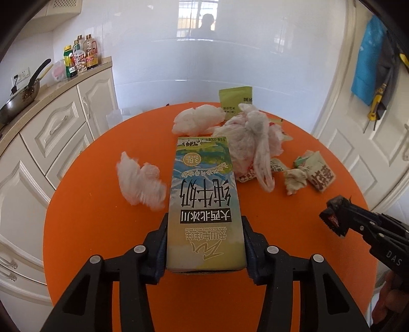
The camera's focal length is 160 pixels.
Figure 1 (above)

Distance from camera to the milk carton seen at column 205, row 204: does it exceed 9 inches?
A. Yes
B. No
B. No

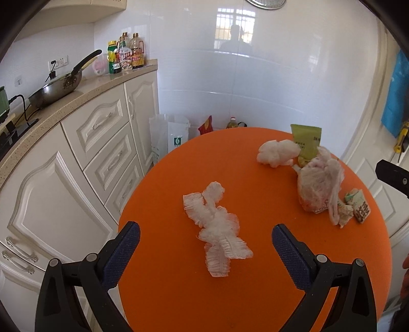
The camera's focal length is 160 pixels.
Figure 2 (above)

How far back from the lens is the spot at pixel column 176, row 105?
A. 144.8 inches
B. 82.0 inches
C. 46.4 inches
C. 46.4 inches

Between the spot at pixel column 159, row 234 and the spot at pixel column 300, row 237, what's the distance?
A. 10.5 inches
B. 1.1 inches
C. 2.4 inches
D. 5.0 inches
A. 10.5 inches

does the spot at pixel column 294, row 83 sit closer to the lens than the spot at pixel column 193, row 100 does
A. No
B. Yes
B. Yes

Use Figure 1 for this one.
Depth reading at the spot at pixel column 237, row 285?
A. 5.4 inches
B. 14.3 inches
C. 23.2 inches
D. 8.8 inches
A. 5.4 inches

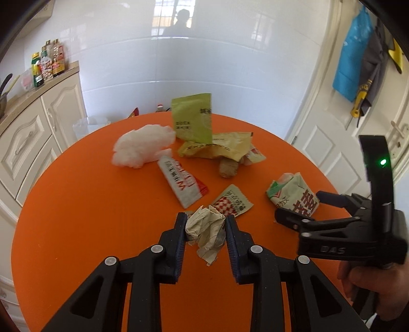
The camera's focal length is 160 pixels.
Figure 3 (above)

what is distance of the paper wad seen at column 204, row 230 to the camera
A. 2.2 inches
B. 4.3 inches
B. 4.3 inches

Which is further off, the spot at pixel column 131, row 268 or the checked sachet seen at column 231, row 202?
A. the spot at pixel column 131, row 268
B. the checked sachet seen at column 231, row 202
B. the checked sachet seen at column 231, row 202

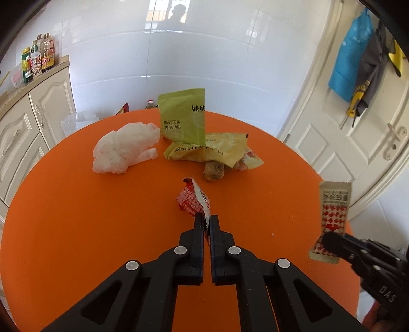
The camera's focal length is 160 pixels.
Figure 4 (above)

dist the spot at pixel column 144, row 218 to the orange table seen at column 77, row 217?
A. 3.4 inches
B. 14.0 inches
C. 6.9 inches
A. 3.4 inches

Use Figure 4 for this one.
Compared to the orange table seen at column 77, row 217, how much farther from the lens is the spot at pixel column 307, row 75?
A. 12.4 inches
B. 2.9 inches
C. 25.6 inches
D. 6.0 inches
C. 25.6 inches

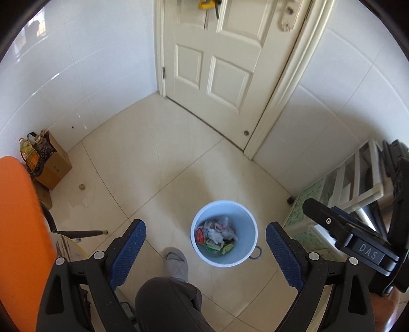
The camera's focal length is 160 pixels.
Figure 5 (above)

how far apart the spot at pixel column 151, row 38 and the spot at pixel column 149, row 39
0.6 inches

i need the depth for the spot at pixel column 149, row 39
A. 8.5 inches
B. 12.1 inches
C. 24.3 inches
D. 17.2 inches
C. 24.3 inches

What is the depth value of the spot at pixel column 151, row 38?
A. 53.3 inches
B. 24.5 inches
B. 24.5 inches

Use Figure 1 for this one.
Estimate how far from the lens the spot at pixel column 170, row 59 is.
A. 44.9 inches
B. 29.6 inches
B. 29.6 inches

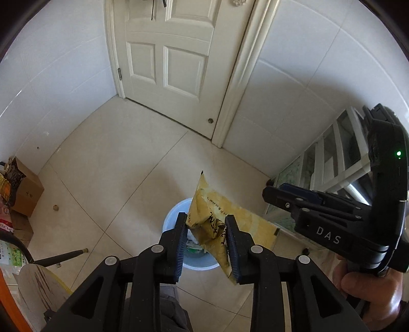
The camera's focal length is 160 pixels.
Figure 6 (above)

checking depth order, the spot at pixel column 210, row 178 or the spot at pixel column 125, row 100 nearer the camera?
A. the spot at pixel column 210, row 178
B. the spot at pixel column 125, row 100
A. the spot at pixel column 210, row 178

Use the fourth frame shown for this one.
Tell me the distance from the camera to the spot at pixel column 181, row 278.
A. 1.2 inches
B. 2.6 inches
B. 2.6 inches

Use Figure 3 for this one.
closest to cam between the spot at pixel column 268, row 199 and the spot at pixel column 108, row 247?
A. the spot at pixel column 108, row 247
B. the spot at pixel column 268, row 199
A. the spot at pixel column 108, row 247

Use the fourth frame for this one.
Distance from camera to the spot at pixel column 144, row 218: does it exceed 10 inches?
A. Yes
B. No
B. No

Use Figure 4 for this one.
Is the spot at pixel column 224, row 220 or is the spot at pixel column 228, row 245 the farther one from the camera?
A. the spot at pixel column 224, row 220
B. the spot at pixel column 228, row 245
A. the spot at pixel column 224, row 220

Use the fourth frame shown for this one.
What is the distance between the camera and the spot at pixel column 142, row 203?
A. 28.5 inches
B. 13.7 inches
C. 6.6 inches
C. 6.6 inches

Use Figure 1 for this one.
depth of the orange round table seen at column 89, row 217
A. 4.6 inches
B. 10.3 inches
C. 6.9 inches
C. 6.9 inches

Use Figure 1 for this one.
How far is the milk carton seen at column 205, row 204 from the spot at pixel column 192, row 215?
0.4 inches

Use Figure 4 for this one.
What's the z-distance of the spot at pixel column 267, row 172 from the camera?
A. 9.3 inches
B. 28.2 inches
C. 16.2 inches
A. 9.3 inches

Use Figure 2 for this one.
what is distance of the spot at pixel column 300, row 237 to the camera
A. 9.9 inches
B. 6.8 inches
A. 9.9 inches

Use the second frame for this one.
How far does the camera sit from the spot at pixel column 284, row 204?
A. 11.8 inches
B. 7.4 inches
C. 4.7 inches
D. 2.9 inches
A. 11.8 inches

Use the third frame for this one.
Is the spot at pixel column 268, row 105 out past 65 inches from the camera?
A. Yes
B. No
B. No

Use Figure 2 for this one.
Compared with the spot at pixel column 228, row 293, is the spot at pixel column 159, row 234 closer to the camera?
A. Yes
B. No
B. No

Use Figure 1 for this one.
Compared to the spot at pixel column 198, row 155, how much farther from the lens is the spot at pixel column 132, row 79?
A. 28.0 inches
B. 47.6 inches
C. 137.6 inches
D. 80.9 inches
A. 28.0 inches

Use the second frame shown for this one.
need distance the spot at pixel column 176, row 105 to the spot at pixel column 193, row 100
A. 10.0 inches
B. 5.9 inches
B. 5.9 inches

